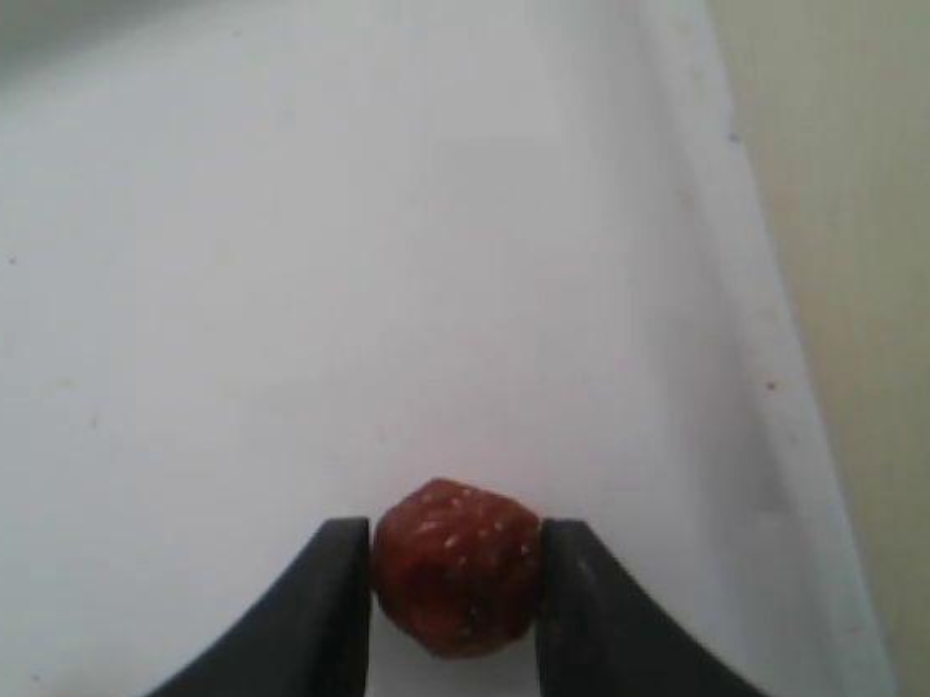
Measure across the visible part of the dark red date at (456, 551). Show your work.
True span ≈ 2.5 cm
Edge pixels: (450, 658), (460, 482)
Span in pixels = sqrt((460 - 450)^2 + (658 - 482)^2) = 176 px
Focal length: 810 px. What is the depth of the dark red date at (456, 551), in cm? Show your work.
Distance = focal length * true span / span in pixels = 810 * 2.5 / 176 = 11.5 cm
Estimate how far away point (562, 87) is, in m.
0.115
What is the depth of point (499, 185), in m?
0.120
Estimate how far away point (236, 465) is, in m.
0.136
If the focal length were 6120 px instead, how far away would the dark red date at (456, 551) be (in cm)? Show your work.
Distance = focal length * true span / span in pixels = 6120 * 2.5 / 176 = 86.9 cm
